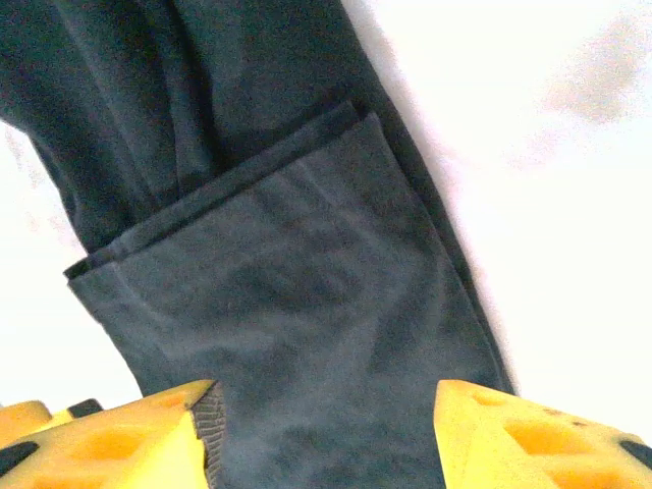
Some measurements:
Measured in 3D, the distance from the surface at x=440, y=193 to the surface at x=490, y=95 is 32 mm.
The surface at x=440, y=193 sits 129 mm from the camera.
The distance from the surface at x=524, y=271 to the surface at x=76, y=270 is 222 mm.
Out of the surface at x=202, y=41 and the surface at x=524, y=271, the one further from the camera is the surface at x=202, y=41.
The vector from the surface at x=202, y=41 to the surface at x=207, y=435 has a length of 135 mm.
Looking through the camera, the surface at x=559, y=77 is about 103 mm away.
